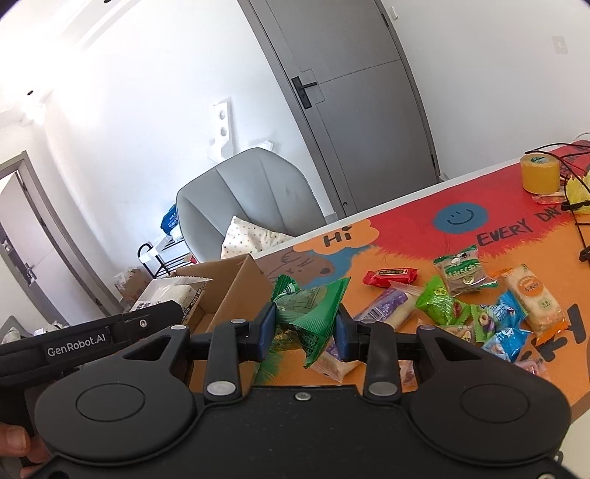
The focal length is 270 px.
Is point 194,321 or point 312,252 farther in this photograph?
point 312,252

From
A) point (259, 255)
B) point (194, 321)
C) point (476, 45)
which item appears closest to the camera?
point (194, 321)

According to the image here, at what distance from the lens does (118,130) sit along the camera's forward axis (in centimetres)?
163.8

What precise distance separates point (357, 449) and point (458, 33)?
4.317 ft

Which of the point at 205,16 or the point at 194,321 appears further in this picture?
the point at 205,16

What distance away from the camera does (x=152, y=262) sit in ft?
6.962

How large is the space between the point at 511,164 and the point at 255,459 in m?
0.622

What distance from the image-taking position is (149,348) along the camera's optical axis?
2.94 inches

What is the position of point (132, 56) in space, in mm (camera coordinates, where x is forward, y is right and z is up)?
(1356, -1229, 1346)

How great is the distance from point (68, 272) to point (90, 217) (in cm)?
66.4

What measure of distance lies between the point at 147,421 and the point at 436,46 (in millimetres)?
1547

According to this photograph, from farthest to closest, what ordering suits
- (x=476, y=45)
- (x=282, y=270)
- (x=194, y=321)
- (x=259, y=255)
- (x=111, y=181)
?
(x=111, y=181), (x=476, y=45), (x=259, y=255), (x=282, y=270), (x=194, y=321)

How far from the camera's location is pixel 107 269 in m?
2.255

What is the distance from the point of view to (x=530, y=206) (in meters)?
0.314

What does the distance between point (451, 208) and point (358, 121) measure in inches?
57.16

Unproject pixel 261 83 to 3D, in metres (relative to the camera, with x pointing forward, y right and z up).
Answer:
(1.532, -0.267, 1.022)

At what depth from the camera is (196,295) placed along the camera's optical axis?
0.198 m

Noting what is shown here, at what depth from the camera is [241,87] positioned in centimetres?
154.4

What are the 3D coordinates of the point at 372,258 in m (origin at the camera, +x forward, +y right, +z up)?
(0.392, 0.100, -0.021)

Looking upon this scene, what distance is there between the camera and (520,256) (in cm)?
26.1

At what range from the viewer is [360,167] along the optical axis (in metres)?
1.811

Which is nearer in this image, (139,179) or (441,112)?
(441,112)

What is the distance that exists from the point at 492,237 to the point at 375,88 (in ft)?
5.207
